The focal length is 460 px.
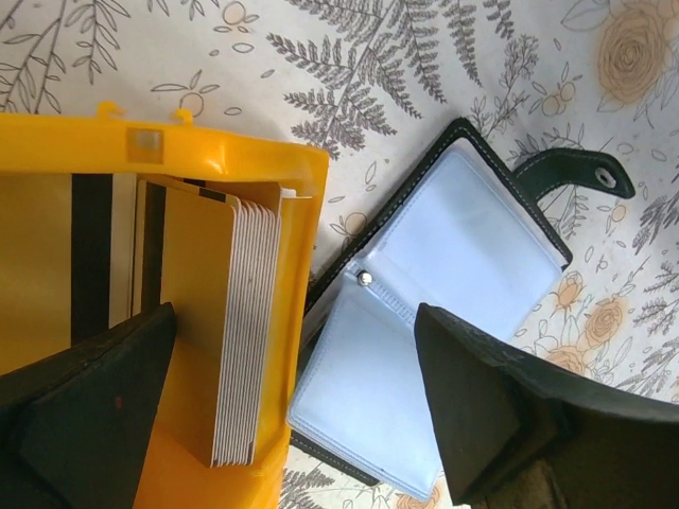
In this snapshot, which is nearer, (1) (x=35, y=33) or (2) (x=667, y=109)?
(1) (x=35, y=33)

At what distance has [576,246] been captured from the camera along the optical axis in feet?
0.81

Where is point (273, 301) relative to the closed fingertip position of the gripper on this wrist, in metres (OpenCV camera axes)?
(-0.006, -0.006, -0.014)

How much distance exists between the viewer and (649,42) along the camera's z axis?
22.3cm

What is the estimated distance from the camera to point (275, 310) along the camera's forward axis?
13.9cm

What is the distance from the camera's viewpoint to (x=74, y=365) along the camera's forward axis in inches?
3.39

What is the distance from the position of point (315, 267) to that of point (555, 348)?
0.509ft

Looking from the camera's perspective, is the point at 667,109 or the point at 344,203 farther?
the point at 667,109

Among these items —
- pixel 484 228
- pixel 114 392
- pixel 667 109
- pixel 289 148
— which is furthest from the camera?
pixel 667 109

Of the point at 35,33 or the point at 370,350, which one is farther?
the point at 370,350

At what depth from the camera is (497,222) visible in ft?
0.69

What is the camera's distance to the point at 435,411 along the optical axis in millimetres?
134

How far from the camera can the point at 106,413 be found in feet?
0.31

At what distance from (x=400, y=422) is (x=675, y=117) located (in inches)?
8.16

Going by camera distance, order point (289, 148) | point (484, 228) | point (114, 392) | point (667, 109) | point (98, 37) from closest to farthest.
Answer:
point (114, 392) → point (289, 148) → point (98, 37) → point (484, 228) → point (667, 109)

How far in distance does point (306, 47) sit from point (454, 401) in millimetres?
129

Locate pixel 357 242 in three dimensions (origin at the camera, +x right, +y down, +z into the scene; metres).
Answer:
(0.007, -0.005, 0.194)

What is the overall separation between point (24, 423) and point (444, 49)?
0.606ft

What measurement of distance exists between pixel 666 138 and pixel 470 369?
0.21 meters

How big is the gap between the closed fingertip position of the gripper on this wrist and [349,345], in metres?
0.04

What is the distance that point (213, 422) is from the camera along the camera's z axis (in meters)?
0.14

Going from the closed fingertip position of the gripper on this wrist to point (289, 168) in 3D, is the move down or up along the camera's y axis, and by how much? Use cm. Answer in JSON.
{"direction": "up", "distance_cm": 4.4}

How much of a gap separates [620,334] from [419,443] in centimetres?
15.7

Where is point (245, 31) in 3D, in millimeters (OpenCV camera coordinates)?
(-33, -77, 156)

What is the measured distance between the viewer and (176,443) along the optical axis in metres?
0.15

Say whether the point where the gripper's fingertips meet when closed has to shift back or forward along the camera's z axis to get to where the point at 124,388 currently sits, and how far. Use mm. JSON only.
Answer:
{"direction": "back", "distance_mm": 45}

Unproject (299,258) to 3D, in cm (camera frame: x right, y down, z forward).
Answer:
(-1.3, 0.1, 15.0)
